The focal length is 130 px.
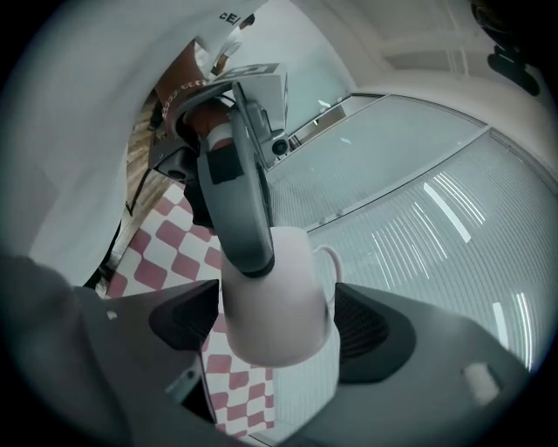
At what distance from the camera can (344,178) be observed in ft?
2.383

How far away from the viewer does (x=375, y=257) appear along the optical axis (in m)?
0.430

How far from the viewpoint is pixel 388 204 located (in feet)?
1.596

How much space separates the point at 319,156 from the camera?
104.1 centimetres

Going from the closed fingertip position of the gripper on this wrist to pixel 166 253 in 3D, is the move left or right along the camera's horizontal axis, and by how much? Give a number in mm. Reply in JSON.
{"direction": "left", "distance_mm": 324}

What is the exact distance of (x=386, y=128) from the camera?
0.688 m

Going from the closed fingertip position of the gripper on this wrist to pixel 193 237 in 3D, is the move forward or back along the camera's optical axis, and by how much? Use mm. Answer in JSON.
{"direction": "forward", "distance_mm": 308}

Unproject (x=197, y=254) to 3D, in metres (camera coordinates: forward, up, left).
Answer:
(0.403, -0.113, 0.273)

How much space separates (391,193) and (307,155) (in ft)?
2.942

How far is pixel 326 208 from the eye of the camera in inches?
27.63

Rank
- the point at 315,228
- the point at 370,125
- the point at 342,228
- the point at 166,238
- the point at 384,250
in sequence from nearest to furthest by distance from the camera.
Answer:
the point at 166,238, the point at 384,250, the point at 342,228, the point at 315,228, the point at 370,125

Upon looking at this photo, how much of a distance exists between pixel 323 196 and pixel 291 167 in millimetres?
645

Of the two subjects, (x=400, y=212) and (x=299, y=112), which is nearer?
(x=400, y=212)

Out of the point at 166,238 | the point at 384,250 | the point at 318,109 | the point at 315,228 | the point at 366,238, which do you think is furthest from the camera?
the point at 318,109

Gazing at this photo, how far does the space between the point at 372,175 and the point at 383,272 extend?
1.643 feet

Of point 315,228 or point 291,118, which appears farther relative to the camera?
point 291,118

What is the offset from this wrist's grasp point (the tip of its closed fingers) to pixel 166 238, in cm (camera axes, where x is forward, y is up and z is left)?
(23.0, -0.1, 33.8)

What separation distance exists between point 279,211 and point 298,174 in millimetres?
400

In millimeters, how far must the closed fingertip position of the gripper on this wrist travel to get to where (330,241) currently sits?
555

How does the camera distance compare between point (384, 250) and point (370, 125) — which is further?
point (370, 125)

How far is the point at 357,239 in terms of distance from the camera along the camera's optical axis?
514mm

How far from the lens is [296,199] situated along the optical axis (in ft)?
3.013

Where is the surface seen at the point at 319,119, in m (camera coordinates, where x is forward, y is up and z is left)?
(1.899, 1.767, -0.726)

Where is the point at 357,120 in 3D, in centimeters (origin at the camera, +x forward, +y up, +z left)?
(97.0, 96.2, -77.0)

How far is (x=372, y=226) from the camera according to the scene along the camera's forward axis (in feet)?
1.629

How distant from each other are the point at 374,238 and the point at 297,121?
7.614 feet

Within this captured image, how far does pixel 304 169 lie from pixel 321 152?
9.03 inches
